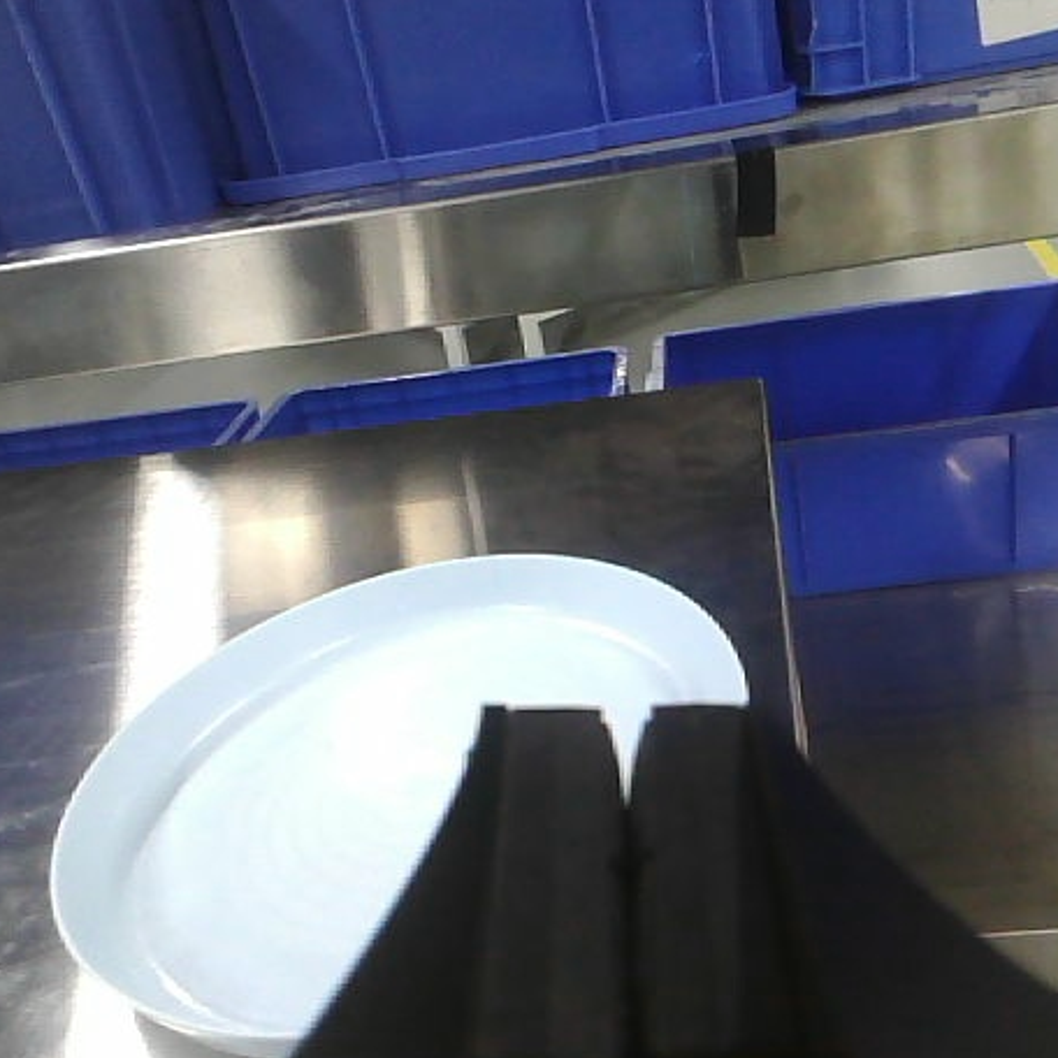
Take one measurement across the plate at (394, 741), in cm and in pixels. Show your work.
Real size ≈ 18.1 cm
Endpoints: (96, 972), (621, 567)
Size in pixels = √((621 − 96)² + (972 − 567)²) = 663 px
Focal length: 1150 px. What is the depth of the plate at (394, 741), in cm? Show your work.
Distance from the camera = focal length × real size ÷ size in pixels = 1150 × 18.1 ÷ 663 = 31.4 cm
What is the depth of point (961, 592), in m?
1.135
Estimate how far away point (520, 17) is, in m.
0.654
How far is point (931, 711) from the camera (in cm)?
97.9
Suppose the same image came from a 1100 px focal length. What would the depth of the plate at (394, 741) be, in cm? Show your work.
Distance from the camera = focal length × real size ÷ size in pixels = 1100 × 18.1 ÷ 663 = 30.0 cm
